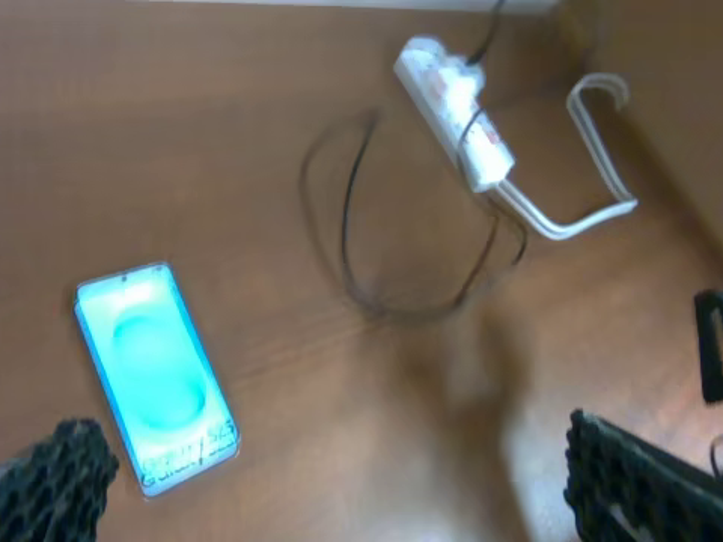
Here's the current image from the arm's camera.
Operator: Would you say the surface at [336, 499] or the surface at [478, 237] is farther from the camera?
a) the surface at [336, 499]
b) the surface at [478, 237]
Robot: b
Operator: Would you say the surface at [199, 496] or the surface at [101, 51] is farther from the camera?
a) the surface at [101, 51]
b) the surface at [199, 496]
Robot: a
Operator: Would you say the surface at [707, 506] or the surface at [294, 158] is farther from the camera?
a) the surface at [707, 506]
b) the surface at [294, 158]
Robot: b
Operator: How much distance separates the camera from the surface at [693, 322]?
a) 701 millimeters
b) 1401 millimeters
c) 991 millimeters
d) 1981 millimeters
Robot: a
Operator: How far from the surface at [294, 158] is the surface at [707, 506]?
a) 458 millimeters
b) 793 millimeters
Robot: a
